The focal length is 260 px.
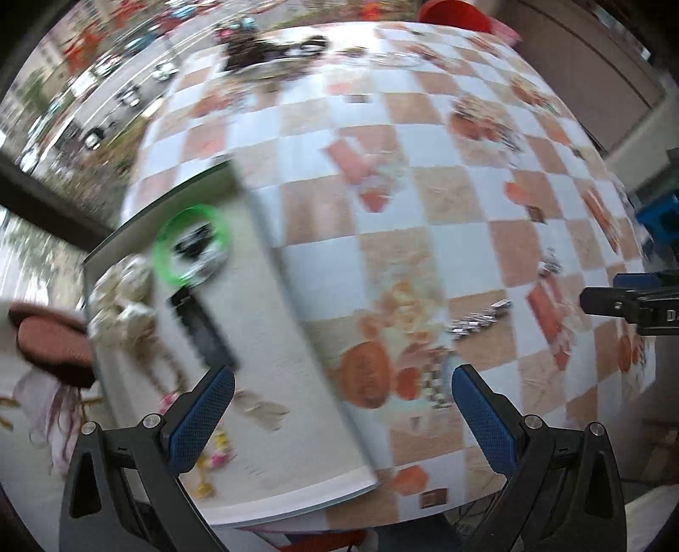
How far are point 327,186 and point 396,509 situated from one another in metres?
0.301

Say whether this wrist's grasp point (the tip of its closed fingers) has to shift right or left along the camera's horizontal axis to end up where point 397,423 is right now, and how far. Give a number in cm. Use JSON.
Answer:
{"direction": "right", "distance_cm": 4.4}

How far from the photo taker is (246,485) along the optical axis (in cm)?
16.9

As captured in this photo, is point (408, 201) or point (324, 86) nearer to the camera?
point (408, 201)

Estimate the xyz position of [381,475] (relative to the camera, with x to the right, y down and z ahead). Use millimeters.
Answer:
(33, 153, 175)

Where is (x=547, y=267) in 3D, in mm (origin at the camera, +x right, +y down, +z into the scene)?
(210, -23, 207)

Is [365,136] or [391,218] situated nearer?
[391,218]

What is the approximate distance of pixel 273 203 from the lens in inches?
8.90

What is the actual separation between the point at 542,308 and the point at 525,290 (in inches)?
1.13

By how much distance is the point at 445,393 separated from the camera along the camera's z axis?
189 millimetres

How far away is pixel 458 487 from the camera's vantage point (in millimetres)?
167

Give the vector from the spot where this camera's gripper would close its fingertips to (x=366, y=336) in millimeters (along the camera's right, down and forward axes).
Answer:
(19, 1, 70)

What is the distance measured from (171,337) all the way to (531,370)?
329 mm

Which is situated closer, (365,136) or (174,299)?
(174,299)

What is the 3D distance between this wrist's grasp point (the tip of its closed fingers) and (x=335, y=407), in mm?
80

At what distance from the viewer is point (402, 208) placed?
0.730ft

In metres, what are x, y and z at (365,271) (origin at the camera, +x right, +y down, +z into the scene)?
(0.019, -0.015, 0.211)

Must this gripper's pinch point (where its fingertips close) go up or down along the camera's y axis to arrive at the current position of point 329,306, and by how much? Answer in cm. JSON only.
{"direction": "up", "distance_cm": 2.2}

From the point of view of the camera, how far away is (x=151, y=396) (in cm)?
18.4

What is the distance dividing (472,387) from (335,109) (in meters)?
0.304

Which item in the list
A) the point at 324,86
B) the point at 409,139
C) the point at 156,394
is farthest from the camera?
the point at 324,86

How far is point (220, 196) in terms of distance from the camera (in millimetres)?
222

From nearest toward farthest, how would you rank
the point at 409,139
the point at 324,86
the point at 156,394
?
1. the point at 156,394
2. the point at 409,139
3. the point at 324,86

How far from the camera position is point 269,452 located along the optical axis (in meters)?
0.177

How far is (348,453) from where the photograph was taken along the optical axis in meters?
0.180

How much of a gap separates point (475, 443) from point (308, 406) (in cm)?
14.8

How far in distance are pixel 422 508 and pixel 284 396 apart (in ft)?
0.534
